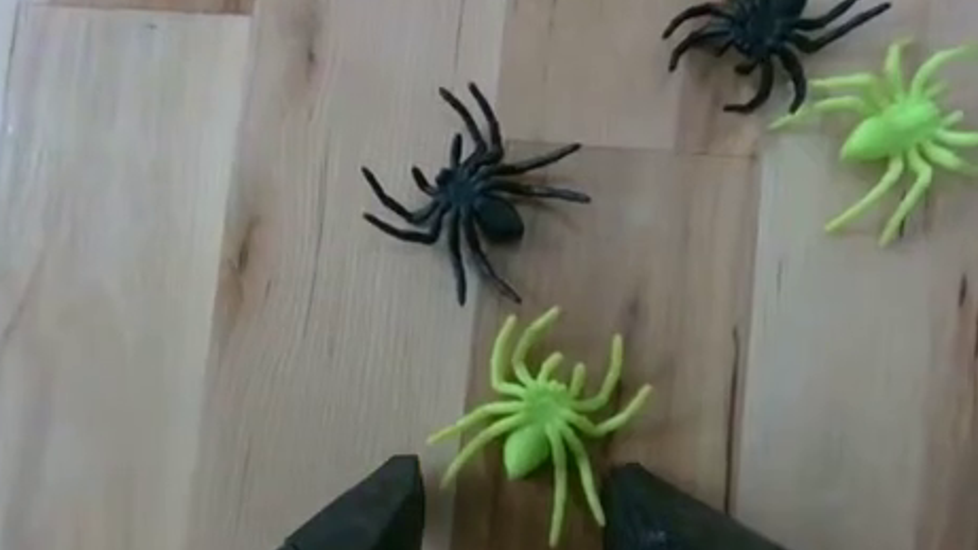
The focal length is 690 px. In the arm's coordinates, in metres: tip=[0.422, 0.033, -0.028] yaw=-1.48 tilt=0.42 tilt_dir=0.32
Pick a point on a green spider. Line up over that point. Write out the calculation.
Green spider: at (544, 421)
Where the gripper would land: (523, 492)
Error right in the image ≈ 0.003 m
Error up in the image ≈ 0.011 m
Image right, in the arm's axes = (cos(yaw), sin(yaw)) = (cos(-1.48), sin(-1.48)) = (0.091, -0.996)
Image up, in the arm's axes = (-sin(yaw), cos(yaw)) = (0.996, 0.091)
Move = error right × image right + error up × image up = 0.003 × (0.091, -0.996) + 0.011 × (0.996, 0.091) = (0.011, -0.002) m
Target = tip + move = (0.422, 0.033) + (0.011, -0.002) = (0.433, 0.031) m
Distance to move = √(0.011² + (-0.002)²) = 0.011 m
Lined up already (within 0.02 m)? 0.011 < 0.02, so yes
